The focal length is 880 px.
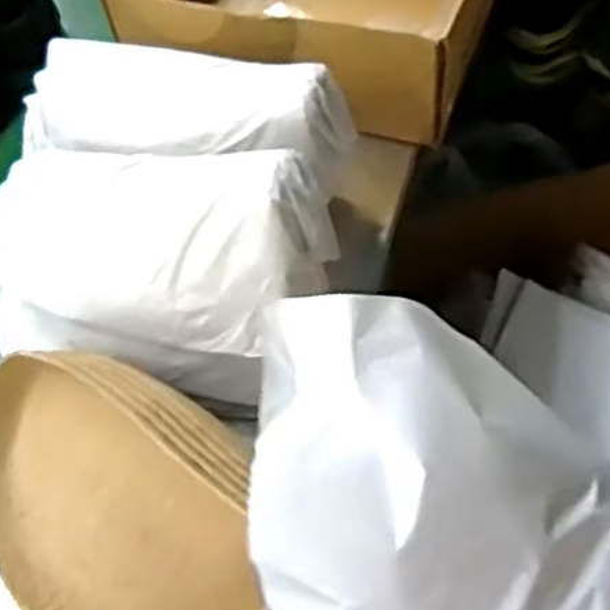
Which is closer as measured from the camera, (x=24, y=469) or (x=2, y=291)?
(x=24, y=469)

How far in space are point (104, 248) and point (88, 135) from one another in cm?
10.5

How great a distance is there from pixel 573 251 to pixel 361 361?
738 mm

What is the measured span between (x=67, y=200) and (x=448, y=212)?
21.24 inches

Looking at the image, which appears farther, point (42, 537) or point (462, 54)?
point (462, 54)

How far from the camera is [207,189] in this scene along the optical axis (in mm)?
453

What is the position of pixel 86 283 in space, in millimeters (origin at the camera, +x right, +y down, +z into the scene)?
(-120, -12, 490)

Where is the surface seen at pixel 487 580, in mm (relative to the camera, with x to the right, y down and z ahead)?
(43, 64, 213)

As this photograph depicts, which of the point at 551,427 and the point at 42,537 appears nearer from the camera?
the point at 551,427

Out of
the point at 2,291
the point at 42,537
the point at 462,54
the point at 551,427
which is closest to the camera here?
the point at 551,427

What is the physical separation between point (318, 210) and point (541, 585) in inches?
10.93

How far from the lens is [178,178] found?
0.464 meters

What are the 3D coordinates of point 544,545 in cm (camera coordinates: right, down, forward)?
(5.8, 5.8, 22.0)

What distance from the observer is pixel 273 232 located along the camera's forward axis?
17.22 inches

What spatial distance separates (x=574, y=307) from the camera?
0.814 metres

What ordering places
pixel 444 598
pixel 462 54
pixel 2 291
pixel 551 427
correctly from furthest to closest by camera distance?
pixel 462 54, pixel 2 291, pixel 551 427, pixel 444 598

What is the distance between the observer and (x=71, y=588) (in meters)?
0.445

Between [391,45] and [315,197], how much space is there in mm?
168

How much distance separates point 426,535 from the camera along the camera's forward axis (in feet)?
0.689

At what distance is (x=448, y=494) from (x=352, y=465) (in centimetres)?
2.4

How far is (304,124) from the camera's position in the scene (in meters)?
0.505

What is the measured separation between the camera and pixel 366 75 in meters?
0.596

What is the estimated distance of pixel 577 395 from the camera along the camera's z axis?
2.595 ft
